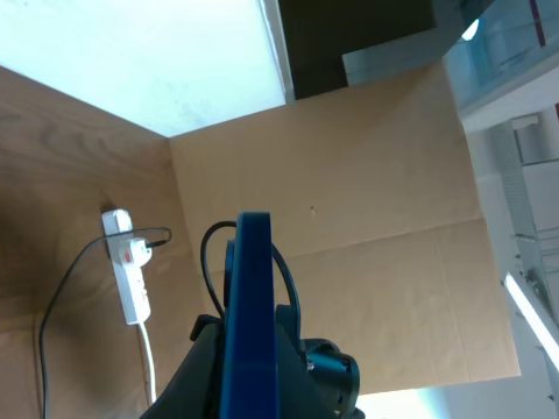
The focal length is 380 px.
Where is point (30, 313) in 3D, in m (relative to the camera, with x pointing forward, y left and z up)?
(0.440, 0.307, -0.129)

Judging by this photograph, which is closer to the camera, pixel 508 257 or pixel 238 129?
pixel 238 129

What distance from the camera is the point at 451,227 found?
3.238 ft

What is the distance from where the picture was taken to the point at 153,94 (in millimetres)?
726

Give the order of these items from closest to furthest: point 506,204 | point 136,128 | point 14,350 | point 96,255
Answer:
point 14,350 < point 96,255 < point 136,128 < point 506,204

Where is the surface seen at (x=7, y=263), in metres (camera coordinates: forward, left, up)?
(0.420, 0.323, -0.064)

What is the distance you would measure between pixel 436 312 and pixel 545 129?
257.3cm

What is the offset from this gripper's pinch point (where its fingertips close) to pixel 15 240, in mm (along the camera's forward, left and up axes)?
(345, 318, -4)

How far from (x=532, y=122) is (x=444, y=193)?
8.392 ft

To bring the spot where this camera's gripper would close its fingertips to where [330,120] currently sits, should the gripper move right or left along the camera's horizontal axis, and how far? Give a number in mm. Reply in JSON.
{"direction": "right", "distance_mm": 140}

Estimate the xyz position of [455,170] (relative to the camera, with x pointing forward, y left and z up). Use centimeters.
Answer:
(97.7, -43.5, 9.7)

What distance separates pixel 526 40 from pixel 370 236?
2671mm

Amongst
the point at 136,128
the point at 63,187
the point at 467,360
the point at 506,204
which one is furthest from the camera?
the point at 506,204

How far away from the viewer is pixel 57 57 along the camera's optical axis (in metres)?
0.500

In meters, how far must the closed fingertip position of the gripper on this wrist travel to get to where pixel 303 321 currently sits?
1.001

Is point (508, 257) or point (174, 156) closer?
point (174, 156)

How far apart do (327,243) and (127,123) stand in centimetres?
58.9

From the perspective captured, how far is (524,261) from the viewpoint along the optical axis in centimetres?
321.4

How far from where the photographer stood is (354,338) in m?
1.039

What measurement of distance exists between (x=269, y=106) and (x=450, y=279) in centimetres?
64.7

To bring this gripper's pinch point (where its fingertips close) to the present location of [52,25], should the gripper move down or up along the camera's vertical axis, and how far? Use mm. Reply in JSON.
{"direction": "up", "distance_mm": 252}

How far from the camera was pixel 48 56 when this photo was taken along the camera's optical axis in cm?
49.0

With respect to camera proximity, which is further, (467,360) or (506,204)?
(506,204)

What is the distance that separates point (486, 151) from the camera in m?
3.373

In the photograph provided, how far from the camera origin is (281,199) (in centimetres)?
104.3

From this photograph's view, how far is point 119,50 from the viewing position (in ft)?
1.718

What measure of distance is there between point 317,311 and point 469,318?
38.2cm
